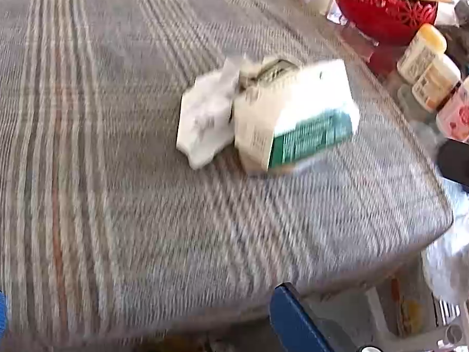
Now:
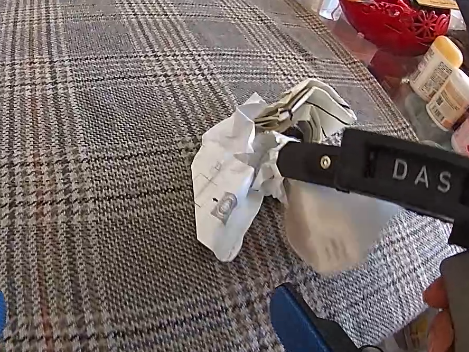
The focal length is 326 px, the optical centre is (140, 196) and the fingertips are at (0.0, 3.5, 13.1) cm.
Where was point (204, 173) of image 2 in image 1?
[192, 101]
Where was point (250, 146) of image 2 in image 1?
[232, 88]
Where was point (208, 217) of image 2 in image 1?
[189, 133]
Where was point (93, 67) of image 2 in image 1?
[108, 28]
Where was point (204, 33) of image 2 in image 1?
[203, 10]
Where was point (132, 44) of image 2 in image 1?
[141, 14]
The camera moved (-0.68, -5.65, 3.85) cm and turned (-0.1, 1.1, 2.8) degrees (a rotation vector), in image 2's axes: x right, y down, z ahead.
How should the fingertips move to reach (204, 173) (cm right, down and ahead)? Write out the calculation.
Same point in image 1: (192, 101)
Lens distortion: small
Corrected for the turn = (192, 101) rotated by (0.1, -1.1, -2.8) degrees = (181, 98)
Shift in y = 98 - 173 = -75 px
Pixels from centre = 98 - 196 = -98 px
Depth = (focal length × move down - pixels from centre × move ahead) / shift = (326 × (-5.65) - (-98) × 3.85) / (-75) = (-1841.9 - (-377.3)) / (-75) = -1464.6 / (-75) = 19.5 cm
Right of the camera = (x - centre x) × depth / focal length = (204 - 140) × 19.5 / 326 = 3.8 cm
Down from the camera = (y - centre y) × depth / focal length = (173 - 196) × 19.5 / 326 = -1.4 cm
From the fingertips = (right, down, depth) - fingertips = (3.8, -1.4, 19.5) - (0.0, 3.5, 13.1) = (3.8, -4.9, 6.4) cm
Between the fingers? no
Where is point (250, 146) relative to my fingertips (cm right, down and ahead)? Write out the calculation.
Same point in image 1: (232, 88)
Lens distortion: too large to triangulate
Depth by eye ≈ 18.2 cm
Right of the camera ≈ 6.4 cm
Down from the camera ≈ -2.9 cm
From the fingertips = (right, down, depth) - fingertips = (6.4, -2.9, 18.2) - (0.0, 3.5, 13.1) = (6.4, -6.4, 5.1) cm
Between the fingers? no
